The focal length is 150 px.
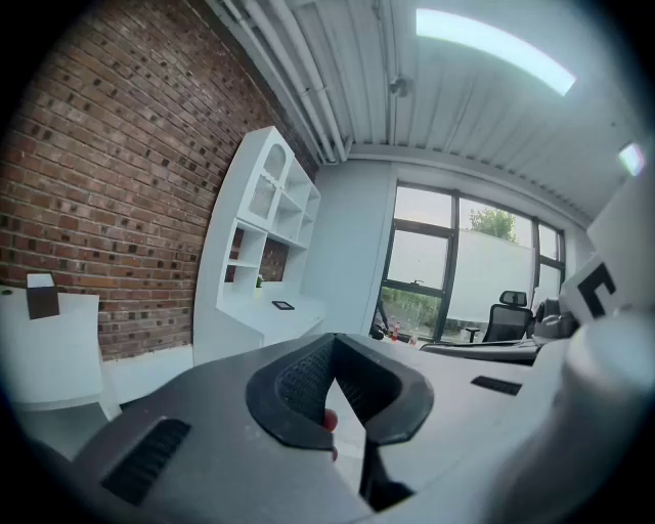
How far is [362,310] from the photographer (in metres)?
1.72

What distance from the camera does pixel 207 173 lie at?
73.6 cm

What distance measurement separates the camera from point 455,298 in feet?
5.57

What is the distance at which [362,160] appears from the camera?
1943 mm

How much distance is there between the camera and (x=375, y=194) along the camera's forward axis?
6.051ft

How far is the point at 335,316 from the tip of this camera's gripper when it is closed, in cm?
177.1

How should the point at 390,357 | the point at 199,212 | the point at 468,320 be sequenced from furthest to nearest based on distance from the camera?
the point at 468,320
the point at 199,212
the point at 390,357

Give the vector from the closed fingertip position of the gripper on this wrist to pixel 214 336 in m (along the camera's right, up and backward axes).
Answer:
(-0.659, -0.370, -0.593)

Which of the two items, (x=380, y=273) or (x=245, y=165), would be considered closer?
(x=245, y=165)

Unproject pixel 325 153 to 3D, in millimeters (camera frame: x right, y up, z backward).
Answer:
(-49, 1379, -1727)

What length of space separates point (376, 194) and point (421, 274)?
1199mm

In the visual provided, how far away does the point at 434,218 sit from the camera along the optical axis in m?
1.89

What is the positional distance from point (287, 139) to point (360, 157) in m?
1.07

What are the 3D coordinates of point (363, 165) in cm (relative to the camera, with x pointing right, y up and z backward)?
(47.4, 134.5, -192.9)

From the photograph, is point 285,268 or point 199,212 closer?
point 199,212

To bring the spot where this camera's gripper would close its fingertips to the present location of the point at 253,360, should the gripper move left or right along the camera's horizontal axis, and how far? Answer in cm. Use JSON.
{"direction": "left", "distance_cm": 4.6}

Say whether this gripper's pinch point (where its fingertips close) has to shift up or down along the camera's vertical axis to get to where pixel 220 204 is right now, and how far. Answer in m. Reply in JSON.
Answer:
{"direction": "up", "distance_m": 0.400}

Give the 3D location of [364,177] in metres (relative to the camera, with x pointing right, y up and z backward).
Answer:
(0.470, 1.129, -1.902)

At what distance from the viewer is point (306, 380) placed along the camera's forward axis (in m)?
0.07

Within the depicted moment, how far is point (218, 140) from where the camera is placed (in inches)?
28.32

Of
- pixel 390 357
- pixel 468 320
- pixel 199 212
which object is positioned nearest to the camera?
pixel 390 357

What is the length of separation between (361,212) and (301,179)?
84.0 centimetres

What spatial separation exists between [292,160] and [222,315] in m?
1.15

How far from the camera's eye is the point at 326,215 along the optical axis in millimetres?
1943

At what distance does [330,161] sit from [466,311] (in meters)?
2.77

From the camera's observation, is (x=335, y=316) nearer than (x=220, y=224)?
No

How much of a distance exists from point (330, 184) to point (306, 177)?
0.74 meters
